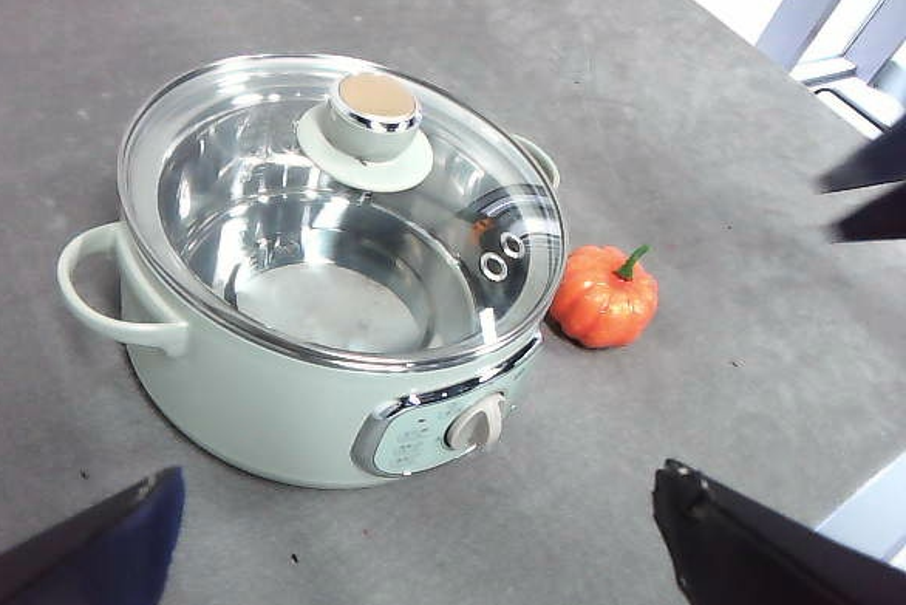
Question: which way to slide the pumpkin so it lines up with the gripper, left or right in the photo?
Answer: Left.

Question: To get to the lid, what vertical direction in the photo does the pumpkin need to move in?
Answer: Up.

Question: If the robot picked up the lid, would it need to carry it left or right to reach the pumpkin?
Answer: Right.

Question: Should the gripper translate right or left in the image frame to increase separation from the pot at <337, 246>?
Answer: Right.

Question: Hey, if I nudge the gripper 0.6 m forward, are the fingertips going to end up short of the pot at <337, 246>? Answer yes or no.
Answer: No.

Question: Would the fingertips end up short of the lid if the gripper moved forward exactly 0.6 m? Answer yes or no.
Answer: No.

